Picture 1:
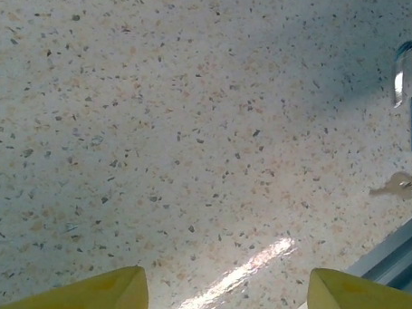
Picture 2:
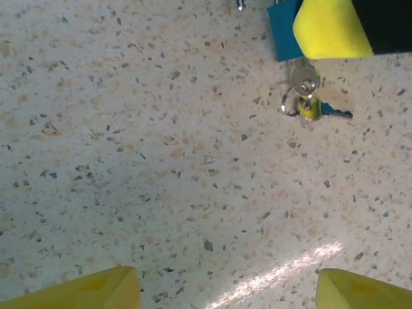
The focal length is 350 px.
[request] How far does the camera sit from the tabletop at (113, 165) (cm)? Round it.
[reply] 14 centimetres
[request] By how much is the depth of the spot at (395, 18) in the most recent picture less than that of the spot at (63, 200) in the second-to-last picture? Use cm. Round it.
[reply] 6 centimetres
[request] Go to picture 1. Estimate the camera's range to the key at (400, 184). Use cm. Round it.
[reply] 23 centimetres
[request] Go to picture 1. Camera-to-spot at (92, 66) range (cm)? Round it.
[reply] 18 centimetres
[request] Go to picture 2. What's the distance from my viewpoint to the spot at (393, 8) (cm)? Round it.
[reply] 10 centimetres
